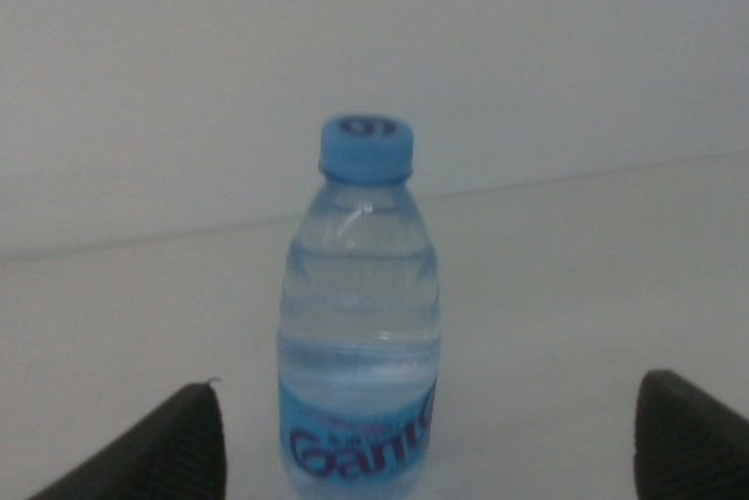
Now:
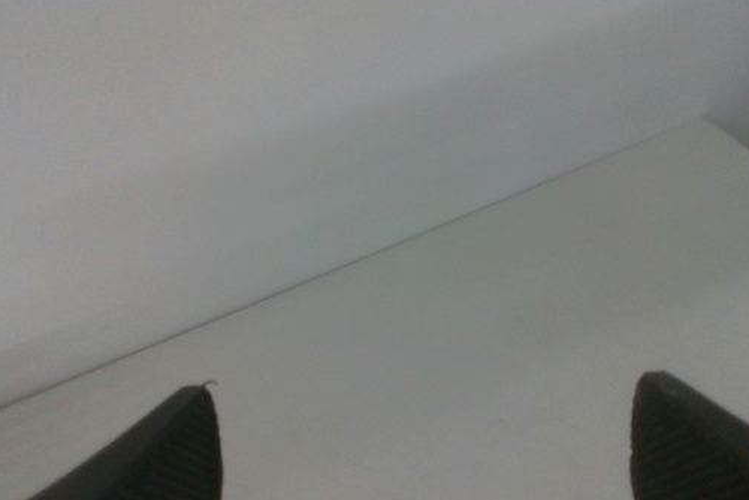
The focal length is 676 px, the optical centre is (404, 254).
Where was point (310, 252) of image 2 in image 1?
[310, 167]
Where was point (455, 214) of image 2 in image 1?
[490, 179]
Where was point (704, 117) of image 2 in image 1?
out of view
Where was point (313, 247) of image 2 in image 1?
[315, 161]
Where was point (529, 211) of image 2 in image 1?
[580, 193]
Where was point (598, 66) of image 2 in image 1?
[671, 23]
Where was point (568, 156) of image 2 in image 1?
[628, 143]
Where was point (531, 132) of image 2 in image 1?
[589, 88]
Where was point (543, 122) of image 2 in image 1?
[604, 78]
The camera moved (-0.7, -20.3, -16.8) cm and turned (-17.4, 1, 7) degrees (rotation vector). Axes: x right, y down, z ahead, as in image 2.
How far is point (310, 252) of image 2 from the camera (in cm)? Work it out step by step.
In image 1: (310, 167)
Lens distortion: small
With the camera's turn undone = (310, 167) rotated by (17.4, -1, -7) degrees = (265, -43)
Disparity in y = -43 - 252 = -295 px
Pixels from centre = -43 - 254 = -297 px
Depth = (focal length * move down - pixels from centre * move ahead) / disparity = (676 * (-20.3) - (-297) * (-16.8)) / (-295) = (-13722.8 - 4989.6) / (-295) = -18712.4 / (-295) = 63.4 cm
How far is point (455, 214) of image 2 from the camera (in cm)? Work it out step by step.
In image 1: (490, 179)
Lens distortion: small
With the camera's turn undone = (490, 179) rotated by (17.4, -1, -7) degrees = (461, -53)
Disparity in y = -53 - 214 = -267 px
Pixels from centre = -53 - 254 = -307 px
Depth = (focal length * move down - pixels from centre * move ahead) / disparity = (676 * (-20.3) - (-307) * (-16.8)) / (-267) = (-13722.8 - 5157.6) / (-267) = -18880.4 / (-267) = 70.7 cm
